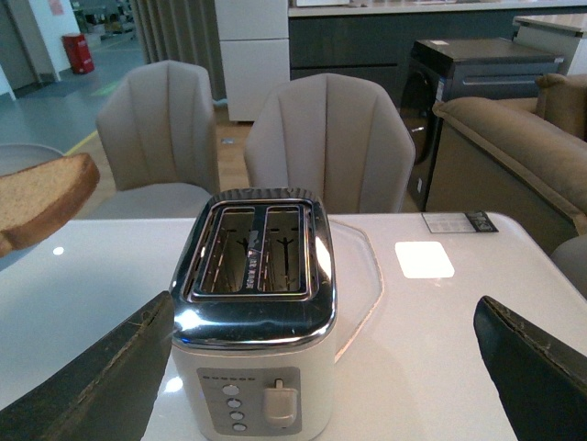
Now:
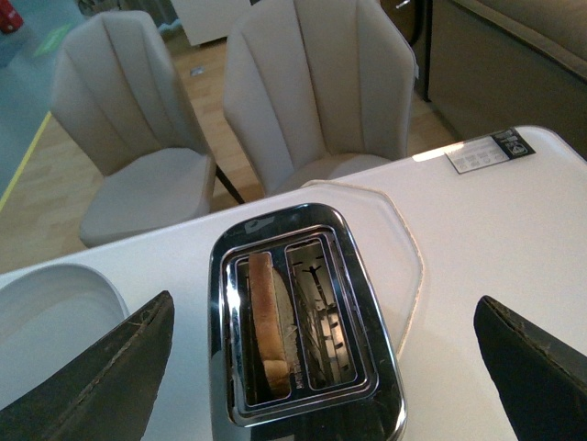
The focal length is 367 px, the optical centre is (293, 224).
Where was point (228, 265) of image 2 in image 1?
[217, 211]
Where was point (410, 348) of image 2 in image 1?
[355, 350]
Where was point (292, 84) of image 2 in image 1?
[307, 146]
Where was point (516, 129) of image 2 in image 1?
[486, 213]
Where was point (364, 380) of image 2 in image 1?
[305, 292]
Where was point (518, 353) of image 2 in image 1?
on the gripper
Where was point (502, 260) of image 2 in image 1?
[453, 303]
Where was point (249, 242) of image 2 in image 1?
[239, 199]
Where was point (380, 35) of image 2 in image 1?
[388, 126]
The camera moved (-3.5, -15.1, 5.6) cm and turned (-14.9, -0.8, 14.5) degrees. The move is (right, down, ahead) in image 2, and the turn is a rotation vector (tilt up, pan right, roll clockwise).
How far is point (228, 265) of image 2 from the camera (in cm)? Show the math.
In image 1: (217, 211)
Lens distortion: small
Corrected for the turn = (217, 211) rotated by (14.9, 0.8, -14.5) degrees = (206, 134)
Parallax in y = 134 - 265 = -131 px
Pixels from centre = 134 - 224 = -90 px
Depth = (focal length × move down - pixels from centre × move ahead) / parallax = (367 × (-15.1) - (-90) × 5.6) / (-131) = (-5541.7 - (-504)) / (-131) = -5037.7 / (-131) = 38.5 cm
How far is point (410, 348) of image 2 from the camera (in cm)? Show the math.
In image 1: (355, 350)
Lens distortion: small
Corrected for the turn = (355, 350) rotated by (14.9, 0.8, -14.5) degrees = (374, 232)
Parallax in y = 232 - 348 = -116 px
Pixels from centre = 232 - 224 = 8 px
Depth = (focal length × move down - pixels from centre × move ahead) / parallax = (367 × (-15.1) - 8 × 5.6) / (-116) = (-5541.7 - 44.8) / (-116) = -5586.5 / (-116) = 48.2 cm
